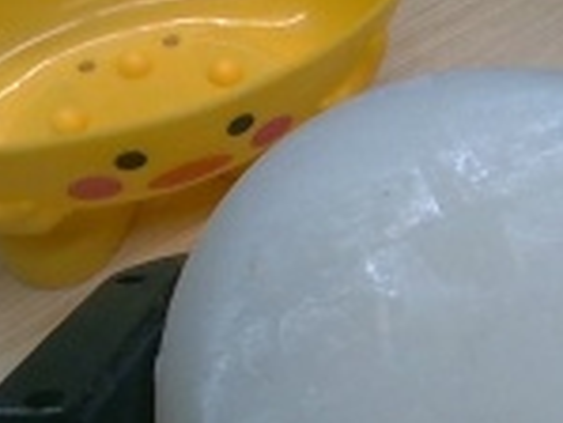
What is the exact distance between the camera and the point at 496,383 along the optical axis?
0.06 meters

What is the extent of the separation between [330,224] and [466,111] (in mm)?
17

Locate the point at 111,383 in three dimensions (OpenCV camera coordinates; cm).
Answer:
(-1.4, 1.5, 7.3)

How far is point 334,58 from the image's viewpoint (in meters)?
0.16

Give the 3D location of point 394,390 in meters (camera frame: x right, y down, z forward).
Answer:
(0.009, 0.015, 0.065)

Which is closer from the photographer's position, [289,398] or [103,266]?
[289,398]

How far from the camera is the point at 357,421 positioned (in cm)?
6.5

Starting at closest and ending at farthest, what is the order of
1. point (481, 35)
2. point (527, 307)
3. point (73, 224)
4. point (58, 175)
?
point (527, 307), point (58, 175), point (73, 224), point (481, 35)

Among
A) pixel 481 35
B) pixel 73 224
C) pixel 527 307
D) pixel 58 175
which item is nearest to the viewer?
pixel 527 307

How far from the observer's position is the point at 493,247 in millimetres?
68

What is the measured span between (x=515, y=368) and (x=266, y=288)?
2.2cm

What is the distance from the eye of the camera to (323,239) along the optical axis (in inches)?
2.83

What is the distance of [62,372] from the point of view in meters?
0.07

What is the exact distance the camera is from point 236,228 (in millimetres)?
76

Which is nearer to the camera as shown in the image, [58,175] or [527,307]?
[527,307]

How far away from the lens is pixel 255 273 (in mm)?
73

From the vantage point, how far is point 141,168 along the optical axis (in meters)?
0.16

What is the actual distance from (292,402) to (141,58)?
0.14m

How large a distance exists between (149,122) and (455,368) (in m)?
0.10

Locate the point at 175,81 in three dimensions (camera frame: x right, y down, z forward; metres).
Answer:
(-0.023, -0.030, 0.195)

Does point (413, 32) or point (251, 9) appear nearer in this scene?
point (251, 9)

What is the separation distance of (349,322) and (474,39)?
0.18m

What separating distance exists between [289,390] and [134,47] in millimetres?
147
